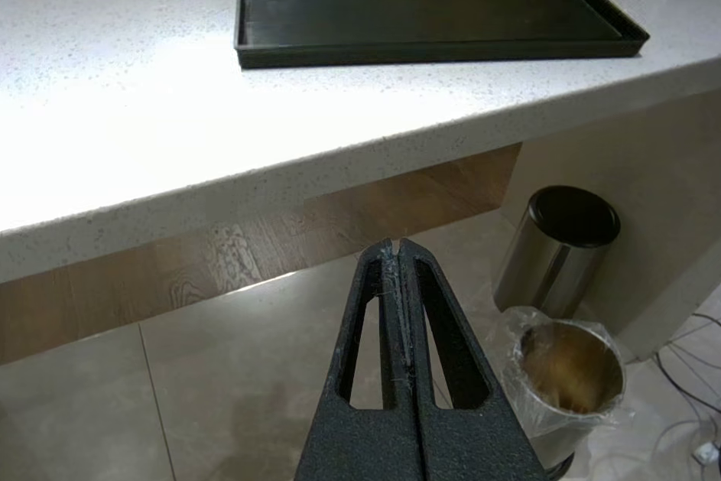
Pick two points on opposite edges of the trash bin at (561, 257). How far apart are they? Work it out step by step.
True size ≈ 18.9 cm
Edges: (515, 238), (594, 271)
Size in pixels = √((594 − 515)² + (271 − 238)²) = 86 px
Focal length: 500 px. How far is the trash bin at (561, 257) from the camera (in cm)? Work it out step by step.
Distance = focal length × true size ÷ size in pixels = 500 × 18.9 ÷ 86 = 109.9 cm
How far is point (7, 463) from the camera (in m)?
1.015
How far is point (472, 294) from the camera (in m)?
1.371
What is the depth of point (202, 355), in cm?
120.5
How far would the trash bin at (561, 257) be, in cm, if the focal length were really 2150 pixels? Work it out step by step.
Distance = focal length × true size ÷ size in pixels = 2150 × 18.9 ÷ 86 = 472.5 cm
